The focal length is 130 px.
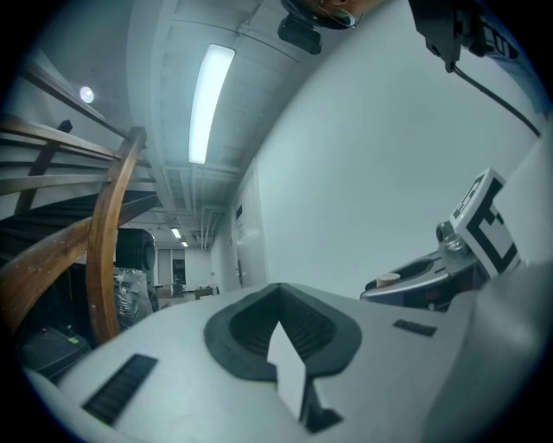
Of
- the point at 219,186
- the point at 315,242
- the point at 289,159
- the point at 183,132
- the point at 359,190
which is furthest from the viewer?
the point at 219,186

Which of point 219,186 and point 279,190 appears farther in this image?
point 219,186

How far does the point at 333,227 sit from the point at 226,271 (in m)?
1.812

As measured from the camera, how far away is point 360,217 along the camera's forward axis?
40.5cm

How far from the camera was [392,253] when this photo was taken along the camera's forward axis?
31.9 cm

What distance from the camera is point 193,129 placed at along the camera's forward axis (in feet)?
2.479

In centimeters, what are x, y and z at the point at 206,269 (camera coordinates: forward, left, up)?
(257.5, 156.6, -110.6)

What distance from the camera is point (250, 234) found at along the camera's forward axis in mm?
1114

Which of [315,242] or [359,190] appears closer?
[359,190]

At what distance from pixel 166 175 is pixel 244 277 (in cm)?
151.4

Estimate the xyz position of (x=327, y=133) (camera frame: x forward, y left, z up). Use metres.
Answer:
(0.471, -0.216, 0.363)

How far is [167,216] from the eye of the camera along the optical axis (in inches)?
75.16

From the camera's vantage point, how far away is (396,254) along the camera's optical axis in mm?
309

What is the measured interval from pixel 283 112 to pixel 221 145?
2.846ft

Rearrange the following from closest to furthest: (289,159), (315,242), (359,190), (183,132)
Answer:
(359,190) < (315,242) < (289,159) < (183,132)

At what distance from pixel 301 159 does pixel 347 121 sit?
0.270 metres

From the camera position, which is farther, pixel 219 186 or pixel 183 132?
pixel 219 186

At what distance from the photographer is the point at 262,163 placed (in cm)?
90.4

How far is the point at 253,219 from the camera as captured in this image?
1045 mm

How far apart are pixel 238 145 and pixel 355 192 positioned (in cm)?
133.0

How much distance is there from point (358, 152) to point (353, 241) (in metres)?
0.320

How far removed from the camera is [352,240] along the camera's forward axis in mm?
434

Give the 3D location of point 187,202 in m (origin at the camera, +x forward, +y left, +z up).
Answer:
(1.589, 1.243, 0.244)
